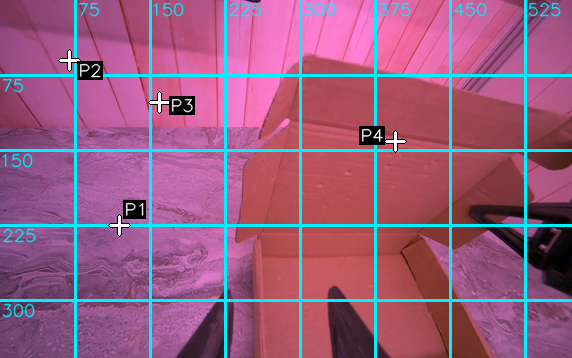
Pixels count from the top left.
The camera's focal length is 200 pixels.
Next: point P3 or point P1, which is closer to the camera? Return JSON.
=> {"answer": "point P1"}
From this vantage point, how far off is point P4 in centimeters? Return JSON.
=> {"answer_cm": 18.8}
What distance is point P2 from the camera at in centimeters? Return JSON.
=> {"answer_cm": 33.1}
